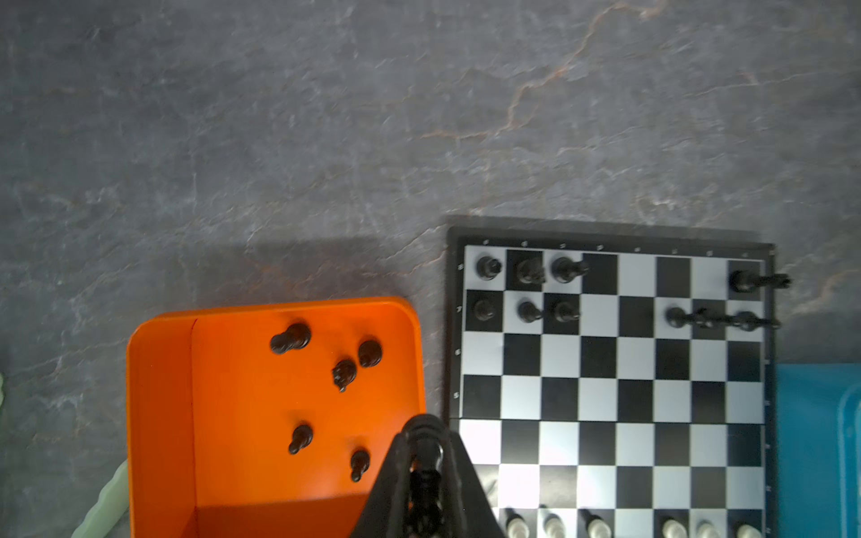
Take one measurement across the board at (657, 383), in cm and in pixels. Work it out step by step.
Physical size ≈ 27.3 cm
Edges: (449, 383), (773, 383)
Size in pixels = 773 - 449 = 324 px
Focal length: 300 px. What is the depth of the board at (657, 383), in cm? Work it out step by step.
Distance from the camera = focal length * physical size / size in pixels = 300 * 27.3 / 324 = 25.3 cm
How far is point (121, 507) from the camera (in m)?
0.222
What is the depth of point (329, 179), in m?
0.256
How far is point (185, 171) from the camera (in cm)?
25.0
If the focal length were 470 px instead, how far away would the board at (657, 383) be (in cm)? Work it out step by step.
Distance from the camera = focal length * physical size / size in pixels = 470 * 27.3 / 324 = 39.6 cm
